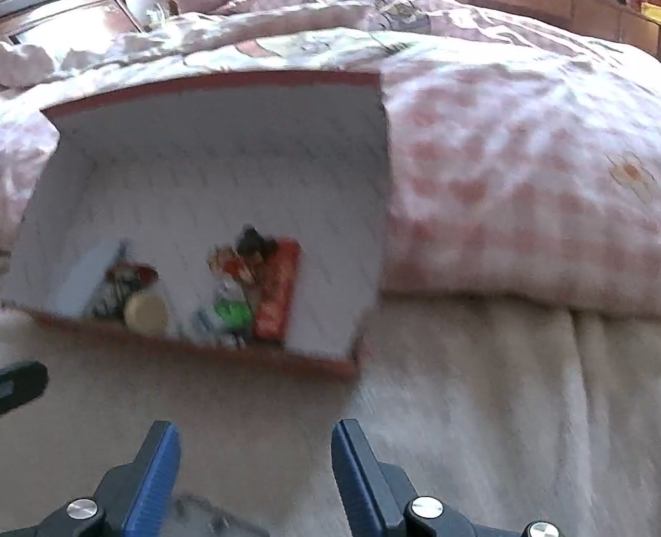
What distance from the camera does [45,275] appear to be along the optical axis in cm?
29.0

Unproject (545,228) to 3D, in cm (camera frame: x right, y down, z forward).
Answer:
(15.0, -3.2, 25.6)

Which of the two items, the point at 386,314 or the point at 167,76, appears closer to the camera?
the point at 386,314

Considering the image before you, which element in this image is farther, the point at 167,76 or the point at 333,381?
the point at 167,76

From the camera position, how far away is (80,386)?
0.756ft

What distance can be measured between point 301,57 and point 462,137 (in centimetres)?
21.5

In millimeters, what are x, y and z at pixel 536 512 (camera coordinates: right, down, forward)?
(115, 119, 166)

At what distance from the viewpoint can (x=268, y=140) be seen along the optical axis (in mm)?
300

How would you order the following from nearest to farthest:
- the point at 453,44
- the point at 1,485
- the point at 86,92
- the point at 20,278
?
the point at 1,485
the point at 20,278
the point at 453,44
the point at 86,92

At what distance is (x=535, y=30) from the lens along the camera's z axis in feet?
2.734

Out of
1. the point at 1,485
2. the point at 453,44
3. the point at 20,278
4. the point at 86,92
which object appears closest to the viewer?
the point at 1,485

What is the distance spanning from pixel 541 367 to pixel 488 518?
0.101 metres

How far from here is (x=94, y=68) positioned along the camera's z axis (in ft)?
1.692

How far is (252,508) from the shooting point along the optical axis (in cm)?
17.7

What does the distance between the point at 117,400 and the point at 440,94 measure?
1.137ft

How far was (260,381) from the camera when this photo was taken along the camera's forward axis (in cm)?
23.6

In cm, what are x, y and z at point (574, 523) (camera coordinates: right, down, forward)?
(12.7, 11.4, 14.5)

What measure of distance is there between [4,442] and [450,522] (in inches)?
11.01

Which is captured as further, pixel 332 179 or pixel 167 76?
pixel 167 76

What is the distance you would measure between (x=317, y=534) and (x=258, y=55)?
455 mm

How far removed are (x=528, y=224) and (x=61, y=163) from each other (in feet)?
1.241

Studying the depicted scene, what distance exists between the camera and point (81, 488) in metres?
0.176

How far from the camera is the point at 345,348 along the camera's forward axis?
0.246 meters
